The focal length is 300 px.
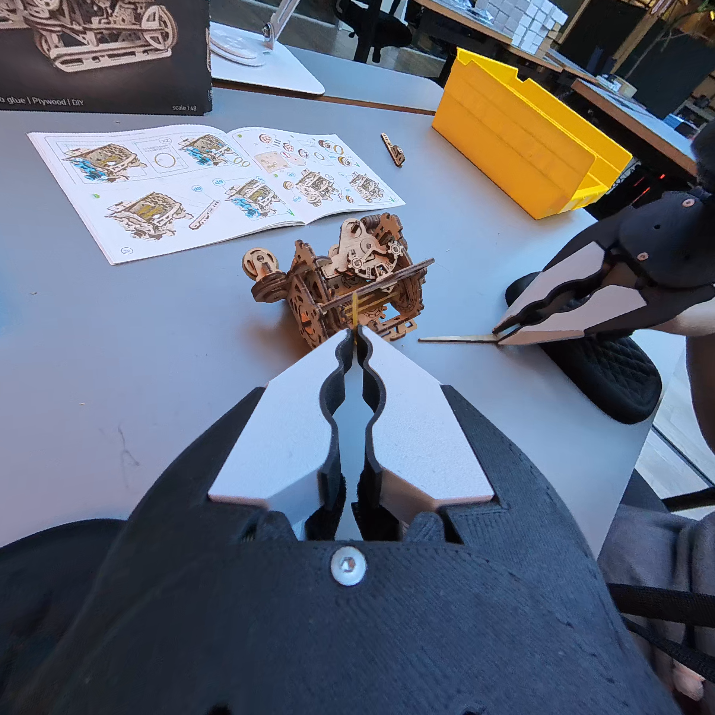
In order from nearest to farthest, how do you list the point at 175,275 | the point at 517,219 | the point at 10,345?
the point at 10,345
the point at 175,275
the point at 517,219

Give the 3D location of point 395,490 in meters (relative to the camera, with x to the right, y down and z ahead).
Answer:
(0.009, 0.031, 0.069)

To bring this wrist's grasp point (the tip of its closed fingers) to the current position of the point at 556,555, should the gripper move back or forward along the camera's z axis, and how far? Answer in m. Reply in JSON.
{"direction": "back", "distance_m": 0.098}

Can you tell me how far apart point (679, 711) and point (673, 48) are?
7.985 metres

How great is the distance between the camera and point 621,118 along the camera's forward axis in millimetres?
1230

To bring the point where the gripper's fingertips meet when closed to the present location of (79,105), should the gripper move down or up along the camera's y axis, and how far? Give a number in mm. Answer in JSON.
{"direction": "up", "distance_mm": 193}

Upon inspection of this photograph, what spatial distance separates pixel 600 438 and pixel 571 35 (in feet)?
22.797

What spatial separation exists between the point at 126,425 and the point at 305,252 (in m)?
0.125

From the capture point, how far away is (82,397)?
5.84 inches

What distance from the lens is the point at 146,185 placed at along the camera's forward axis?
0.233m

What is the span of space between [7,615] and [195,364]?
4.46 inches

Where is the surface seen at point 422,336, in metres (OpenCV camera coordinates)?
(0.056, -0.018, 0.256)

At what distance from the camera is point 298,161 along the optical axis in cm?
31.8

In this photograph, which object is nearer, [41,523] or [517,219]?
[41,523]

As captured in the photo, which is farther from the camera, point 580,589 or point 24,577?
point 24,577

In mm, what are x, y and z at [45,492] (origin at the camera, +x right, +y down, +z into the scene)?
(-131, 57, 127)

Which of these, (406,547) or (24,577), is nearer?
(406,547)

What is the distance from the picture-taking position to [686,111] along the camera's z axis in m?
4.865

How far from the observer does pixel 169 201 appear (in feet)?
0.764

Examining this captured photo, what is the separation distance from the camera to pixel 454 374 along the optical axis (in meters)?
0.246

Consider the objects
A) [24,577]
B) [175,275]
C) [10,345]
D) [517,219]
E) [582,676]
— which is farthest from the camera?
[517,219]

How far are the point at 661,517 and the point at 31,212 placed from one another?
533 mm

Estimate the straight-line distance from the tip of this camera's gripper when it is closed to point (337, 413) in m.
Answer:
0.065

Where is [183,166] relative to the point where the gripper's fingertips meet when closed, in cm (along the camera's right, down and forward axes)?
(-14.7, -14.8, 10.2)

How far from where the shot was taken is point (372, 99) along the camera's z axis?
1.683 feet

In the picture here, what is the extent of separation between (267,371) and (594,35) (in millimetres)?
7062

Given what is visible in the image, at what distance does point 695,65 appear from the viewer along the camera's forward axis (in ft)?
14.711
